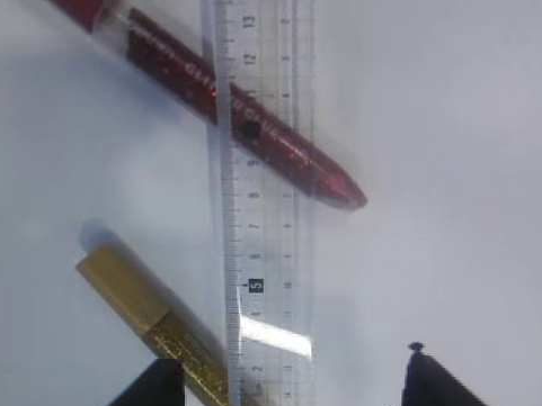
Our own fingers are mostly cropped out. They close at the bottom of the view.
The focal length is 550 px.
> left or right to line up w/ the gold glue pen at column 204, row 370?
Left
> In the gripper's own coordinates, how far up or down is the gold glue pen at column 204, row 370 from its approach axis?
Down: 36 mm
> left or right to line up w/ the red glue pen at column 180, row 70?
Left
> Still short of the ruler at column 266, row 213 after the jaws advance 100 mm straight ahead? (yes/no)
No
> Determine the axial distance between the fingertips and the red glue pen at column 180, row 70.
~73 mm
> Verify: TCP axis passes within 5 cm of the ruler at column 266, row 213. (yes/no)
Yes
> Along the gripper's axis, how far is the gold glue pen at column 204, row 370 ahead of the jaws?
~65 mm
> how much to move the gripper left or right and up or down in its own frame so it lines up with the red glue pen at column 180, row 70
Left: 33 mm; up: 63 mm
